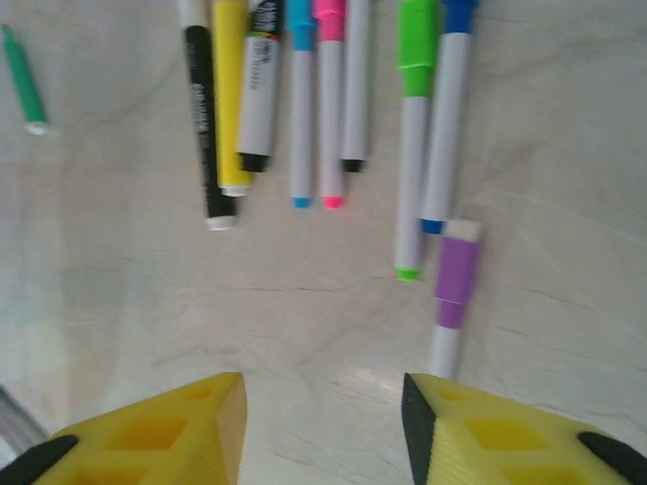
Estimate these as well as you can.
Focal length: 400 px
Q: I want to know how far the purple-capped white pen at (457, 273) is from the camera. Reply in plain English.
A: 14.9 cm.
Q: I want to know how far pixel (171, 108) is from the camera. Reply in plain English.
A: 25.7 cm.
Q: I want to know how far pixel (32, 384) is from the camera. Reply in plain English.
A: 48.5 cm.
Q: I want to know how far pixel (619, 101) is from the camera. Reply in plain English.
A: 12.2 cm.
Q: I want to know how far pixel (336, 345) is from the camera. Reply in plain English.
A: 19.8 cm.
